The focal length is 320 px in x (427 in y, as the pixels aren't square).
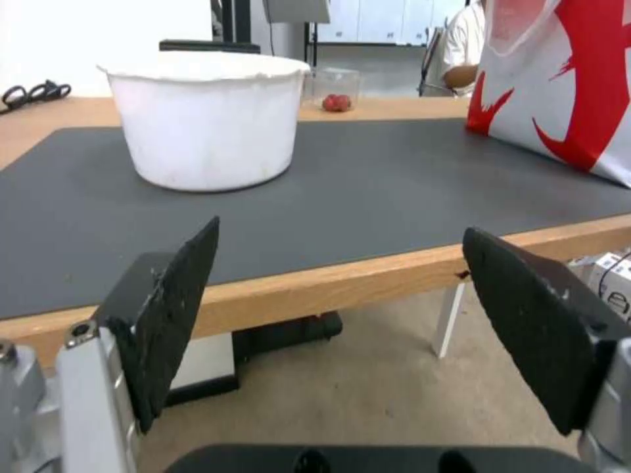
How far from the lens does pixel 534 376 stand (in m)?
0.09

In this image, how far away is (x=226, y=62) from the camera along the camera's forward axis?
0.47 meters

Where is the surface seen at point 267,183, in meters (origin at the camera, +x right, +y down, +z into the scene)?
(-0.055, -0.047, 0.368)

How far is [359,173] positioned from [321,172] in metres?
0.05

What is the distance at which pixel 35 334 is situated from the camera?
195 millimetres

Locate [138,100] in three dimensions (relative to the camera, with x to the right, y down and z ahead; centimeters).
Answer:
(-16.2, -9.5, 29.2)

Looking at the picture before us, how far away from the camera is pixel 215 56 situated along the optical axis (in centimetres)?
46.4

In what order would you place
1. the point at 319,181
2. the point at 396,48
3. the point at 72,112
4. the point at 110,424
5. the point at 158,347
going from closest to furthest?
the point at 110,424 < the point at 158,347 < the point at 319,181 < the point at 72,112 < the point at 396,48

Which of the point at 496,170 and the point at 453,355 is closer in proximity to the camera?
the point at 496,170

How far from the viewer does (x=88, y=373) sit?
2.64 inches

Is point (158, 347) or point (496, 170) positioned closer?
point (158, 347)

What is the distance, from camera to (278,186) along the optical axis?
36.4 cm

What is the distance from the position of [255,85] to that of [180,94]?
0.221 feet

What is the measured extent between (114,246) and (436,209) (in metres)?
0.31

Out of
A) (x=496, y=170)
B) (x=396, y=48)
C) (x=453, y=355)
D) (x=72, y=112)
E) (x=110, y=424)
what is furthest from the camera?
(x=396, y=48)

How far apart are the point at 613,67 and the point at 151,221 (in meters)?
0.54

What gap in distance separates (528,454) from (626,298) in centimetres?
181.9

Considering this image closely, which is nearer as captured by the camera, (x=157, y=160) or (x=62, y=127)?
(x=157, y=160)

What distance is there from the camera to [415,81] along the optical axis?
333.8 centimetres

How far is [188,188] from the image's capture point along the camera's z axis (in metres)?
0.33

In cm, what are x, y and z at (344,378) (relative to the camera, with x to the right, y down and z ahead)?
(11.0, 39.8, 119.4)

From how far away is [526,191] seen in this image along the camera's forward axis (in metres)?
0.39

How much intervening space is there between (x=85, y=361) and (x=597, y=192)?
527 millimetres
